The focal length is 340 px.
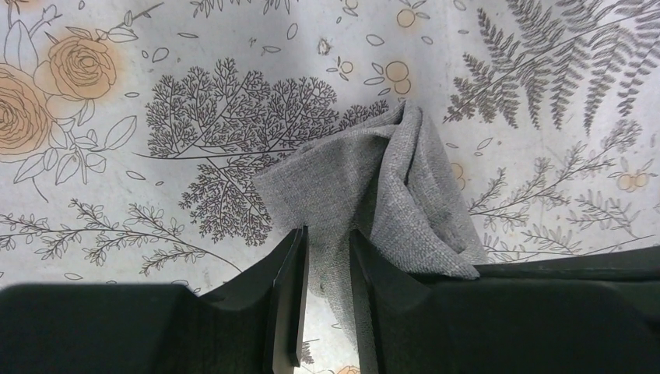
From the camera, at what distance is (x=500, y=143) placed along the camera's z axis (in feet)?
0.577

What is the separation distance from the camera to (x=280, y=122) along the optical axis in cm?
16.0

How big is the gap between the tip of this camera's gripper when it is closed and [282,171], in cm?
3.5

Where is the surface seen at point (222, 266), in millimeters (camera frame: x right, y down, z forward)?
(-57, 39, 174)

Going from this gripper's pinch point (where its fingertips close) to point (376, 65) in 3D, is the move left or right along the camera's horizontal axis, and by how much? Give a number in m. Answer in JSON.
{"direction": "right", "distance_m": 0.024}

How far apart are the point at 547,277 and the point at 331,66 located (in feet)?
0.398

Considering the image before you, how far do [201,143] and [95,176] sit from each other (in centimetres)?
5.2

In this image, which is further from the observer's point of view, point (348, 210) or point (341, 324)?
point (341, 324)

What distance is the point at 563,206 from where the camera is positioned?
0.190 m

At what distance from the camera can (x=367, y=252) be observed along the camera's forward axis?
110 millimetres

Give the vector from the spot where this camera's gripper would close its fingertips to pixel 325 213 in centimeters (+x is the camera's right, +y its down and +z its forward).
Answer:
(-0.1, -0.8, 1.0)

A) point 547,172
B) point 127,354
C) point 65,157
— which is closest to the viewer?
point 127,354

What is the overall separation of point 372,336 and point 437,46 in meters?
0.141

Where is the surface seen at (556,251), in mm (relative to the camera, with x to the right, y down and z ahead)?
(133, 36, 196)

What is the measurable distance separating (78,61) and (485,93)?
0.190 metres

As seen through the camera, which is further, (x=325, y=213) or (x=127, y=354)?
(x=325, y=213)

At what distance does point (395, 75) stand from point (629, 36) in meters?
0.124

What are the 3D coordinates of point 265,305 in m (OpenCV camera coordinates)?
(-0.013, 0.023, 0.066)

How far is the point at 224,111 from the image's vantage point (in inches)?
6.15

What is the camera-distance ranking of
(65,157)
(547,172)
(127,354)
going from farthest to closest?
(547,172) > (65,157) > (127,354)

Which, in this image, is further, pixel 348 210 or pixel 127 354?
pixel 348 210

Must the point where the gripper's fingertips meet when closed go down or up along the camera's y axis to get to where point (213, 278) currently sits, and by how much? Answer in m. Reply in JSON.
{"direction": "down", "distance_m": 0.027}

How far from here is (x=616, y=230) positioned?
198mm

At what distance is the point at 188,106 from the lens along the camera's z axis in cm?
15.4

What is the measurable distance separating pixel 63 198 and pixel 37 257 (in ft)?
0.111

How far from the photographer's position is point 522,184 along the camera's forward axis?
0.183m

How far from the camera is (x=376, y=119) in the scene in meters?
0.160
